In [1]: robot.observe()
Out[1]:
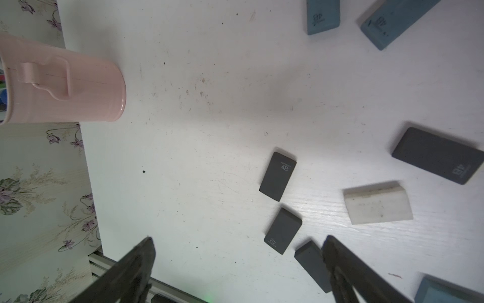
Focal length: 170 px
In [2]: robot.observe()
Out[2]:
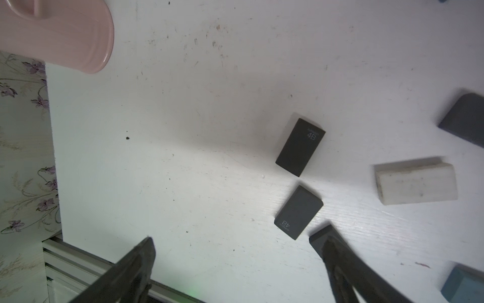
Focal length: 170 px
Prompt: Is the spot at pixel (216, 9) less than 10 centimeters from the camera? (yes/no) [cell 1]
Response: No

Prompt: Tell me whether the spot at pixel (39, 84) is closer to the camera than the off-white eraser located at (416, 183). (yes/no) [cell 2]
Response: No

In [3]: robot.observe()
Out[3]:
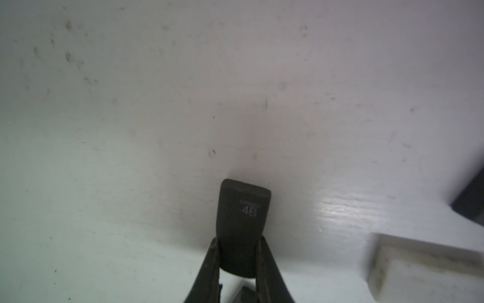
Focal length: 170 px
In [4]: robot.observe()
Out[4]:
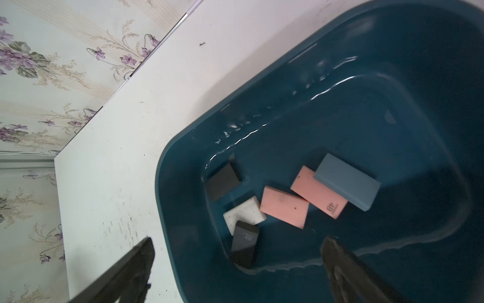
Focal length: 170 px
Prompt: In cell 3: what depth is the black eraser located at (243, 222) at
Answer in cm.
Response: 8.1 centimeters

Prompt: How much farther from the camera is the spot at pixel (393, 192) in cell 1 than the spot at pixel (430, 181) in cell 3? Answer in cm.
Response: 7.3 centimeters

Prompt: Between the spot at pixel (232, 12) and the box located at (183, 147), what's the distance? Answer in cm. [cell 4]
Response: 17.6 centimeters

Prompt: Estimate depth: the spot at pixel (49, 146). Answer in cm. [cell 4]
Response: 45.0 centimeters

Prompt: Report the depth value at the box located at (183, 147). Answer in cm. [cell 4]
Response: 17.2 centimeters

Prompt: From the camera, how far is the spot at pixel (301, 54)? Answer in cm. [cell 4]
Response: 11.5 centimeters

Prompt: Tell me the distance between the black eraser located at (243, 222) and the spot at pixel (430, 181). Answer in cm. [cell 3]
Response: 7.8 centimeters

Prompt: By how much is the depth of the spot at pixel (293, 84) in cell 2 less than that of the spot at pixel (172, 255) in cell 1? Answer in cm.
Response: 12.4 centimeters

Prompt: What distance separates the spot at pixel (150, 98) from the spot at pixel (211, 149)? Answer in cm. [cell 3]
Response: 3.7 centimeters

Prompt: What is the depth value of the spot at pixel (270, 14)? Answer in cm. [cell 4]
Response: 19.5 centimeters

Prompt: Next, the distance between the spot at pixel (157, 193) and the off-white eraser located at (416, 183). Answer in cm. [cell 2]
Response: 25.8 centimeters

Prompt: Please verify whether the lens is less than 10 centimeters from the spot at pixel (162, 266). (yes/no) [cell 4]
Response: No

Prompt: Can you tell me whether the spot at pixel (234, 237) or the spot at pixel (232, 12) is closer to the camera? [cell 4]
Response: The spot at pixel (234, 237)

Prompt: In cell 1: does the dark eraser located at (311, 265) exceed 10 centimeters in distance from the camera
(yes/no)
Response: Yes

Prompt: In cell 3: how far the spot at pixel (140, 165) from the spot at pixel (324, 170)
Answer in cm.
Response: 9.4 centimeters

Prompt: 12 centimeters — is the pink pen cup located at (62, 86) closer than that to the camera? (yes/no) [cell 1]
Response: No

